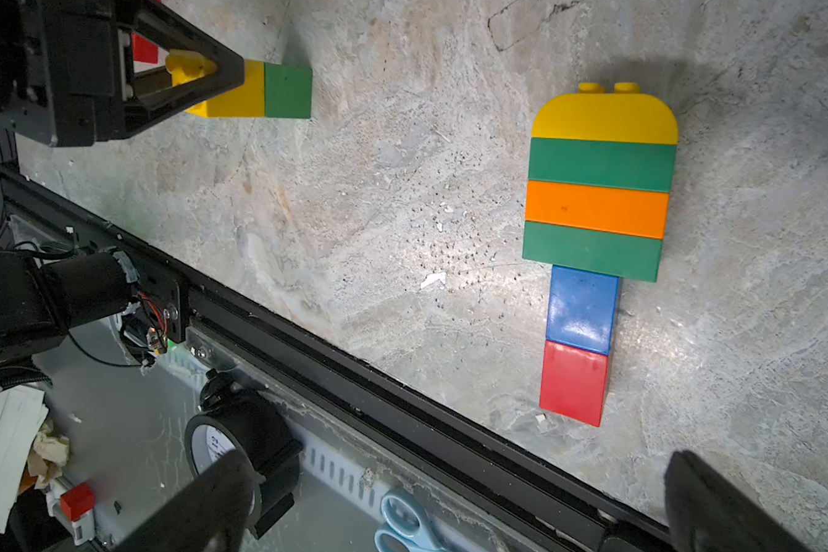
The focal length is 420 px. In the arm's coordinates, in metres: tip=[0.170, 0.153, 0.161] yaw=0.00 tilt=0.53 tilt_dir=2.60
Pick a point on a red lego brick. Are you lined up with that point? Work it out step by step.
Red lego brick: pixel (575, 369)
Going straight down, the gripper lands at: (571, 301)
Offset right in the image ≈ 0.004 m
Offset up in the image ≈ -0.034 m
Image right, in the arm's axes = (cos(yaw), sin(yaw)) = (cos(0.00), sin(0.00)) = (1.000, 0.000)
Image up, in the arm's axes = (-sin(yaw), cos(yaw)) = (0.000, 1.000)
Move = offset right · image right + offset up · image up = 0.004 · (1.000, 0.000) + (-0.034) · (0.000, 1.000) = (0.004, -0.034) m
New position = tip + move = (0.170, 0.153) + (0.004, -0.034) = (0.174, 0.119) m
Length of the move = √(0.004² + (-0.034)²) = 0.034 m
Lined up (within 0.02 m)? 0.034 ≥ 0.02, so no
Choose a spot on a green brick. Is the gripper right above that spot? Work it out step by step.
Green brick: pixel (604, 253)
Going straight down, the gripper lands at: (571, 301)
Offset right in the image ≈ 0.014 m
Offset up in the image ≈ 0.024 m
Image right, in the arm's axes = (cos(yaw), sin(yaw)) = (cos(0.00), sin(0.00)) = (1.000, 0.000)
Image up, in the arm's axes = (-sin(yaw), cos(yaw)) = (0.000, 1.000)
Move = offset right · image right + offset up · image up = 0.014 · (1.000, 0.000) + 0.024 · (0.000, 1.000) = (0.014, 0.024) m
New position = tip + move = (0.170, 0.153) + (0.014, 0.024) = (0.184, 0.177) m
Length of the move = √(0.014² + 0.024²) = 0.028 m
Lined up (within 0.02 m)? 0.028 ≥ 0.02, so no
